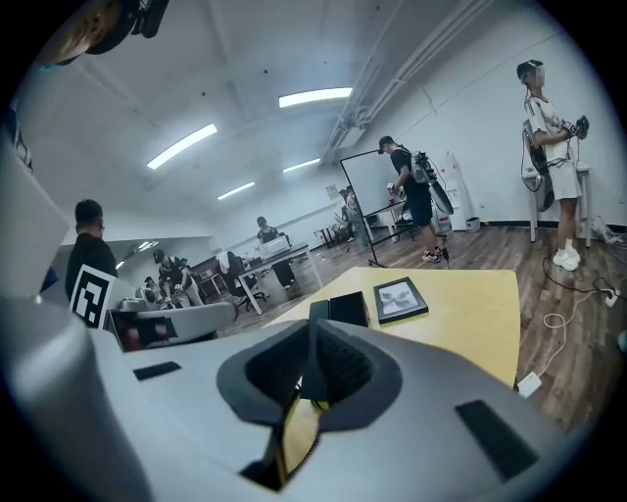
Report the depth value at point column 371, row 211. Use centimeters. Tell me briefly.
In this image, the depth of point column 371, row 211 is roughly 208.1 centimeters.
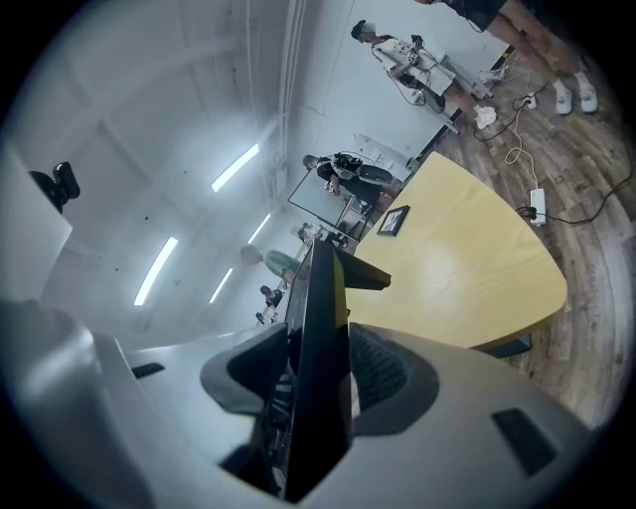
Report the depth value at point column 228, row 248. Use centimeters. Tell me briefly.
In this image, the depth of point column 228, row 248 is roughly 452.7 centimeters.
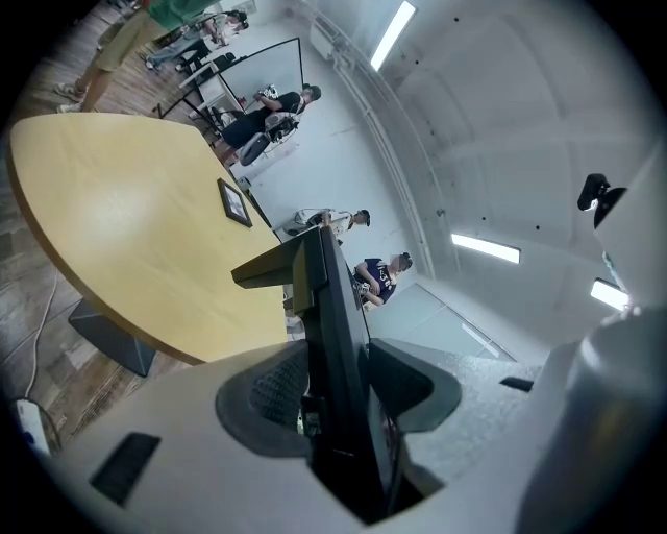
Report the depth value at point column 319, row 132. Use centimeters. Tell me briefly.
In this image, the depth of point column 319, row 132 is roughly 265.5 centimeters.
